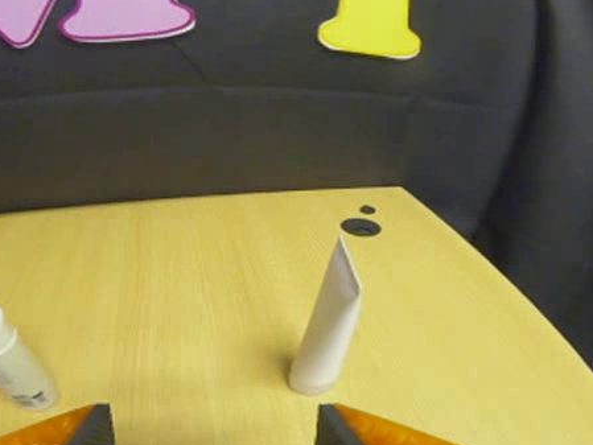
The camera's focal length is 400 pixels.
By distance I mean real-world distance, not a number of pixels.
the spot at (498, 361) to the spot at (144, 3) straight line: 614 mm.
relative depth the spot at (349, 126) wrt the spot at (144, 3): 225 mm.
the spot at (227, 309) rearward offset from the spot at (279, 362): 54 mm.
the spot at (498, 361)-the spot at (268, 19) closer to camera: The spot at (498, 361).
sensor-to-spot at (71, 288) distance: 392 mm.
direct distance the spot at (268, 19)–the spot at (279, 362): 459 mm.
